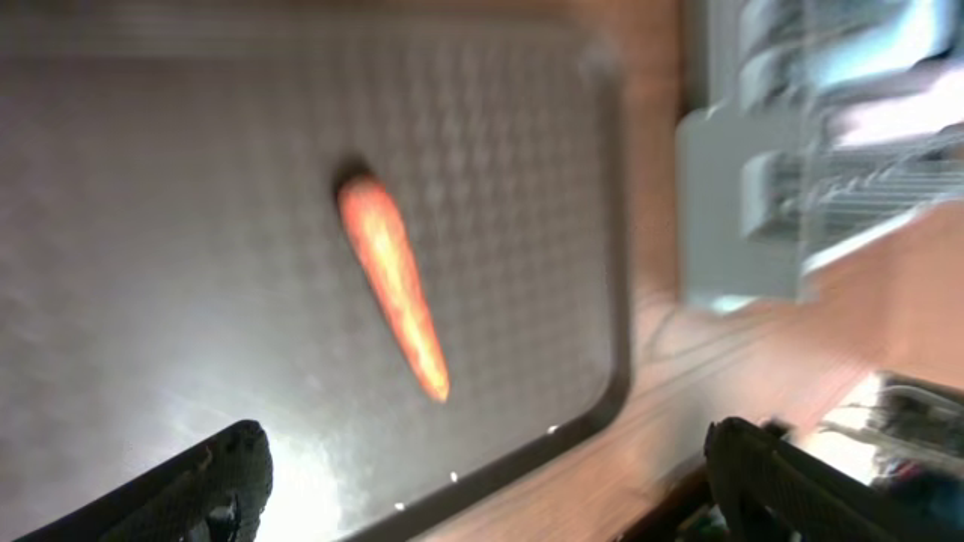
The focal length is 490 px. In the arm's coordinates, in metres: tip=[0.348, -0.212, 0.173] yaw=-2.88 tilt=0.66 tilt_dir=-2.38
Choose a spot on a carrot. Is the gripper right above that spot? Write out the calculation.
Carrot: pixel (366, 205)
Where the gripper would land: (278, 289)
Gap right in the image ≈ 0.037 m
Gap up in the image ≈ 0.043 m
Image right, in the arm's axes = (cos(yaw), sin(yaw)) = (cos(-2.88), sin(-2.88)) = (-0.966, -0.259)
Image up, in the arm's axes = (-sin(yaw), cos(yaw)) = (0.259, -0.966)
Move = gap right × image right + gap up × image up = 0.037 × (-0.966, -0.259) + 0.043 × (0.259, -0.966) = (-0.025, -0.051) m
New position = tip + move = (0.348, -0.212) + (-0.025, -0.051) = (0.323, -0.263) m
Distance to move = √((-0.025)² + (-0.051)²) = 0.057 m
Lined up (within 0.02 m)? 0.057 ≥ 0.02, so no
